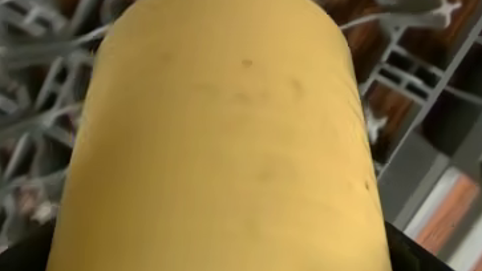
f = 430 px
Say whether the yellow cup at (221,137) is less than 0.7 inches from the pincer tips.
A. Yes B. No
B.
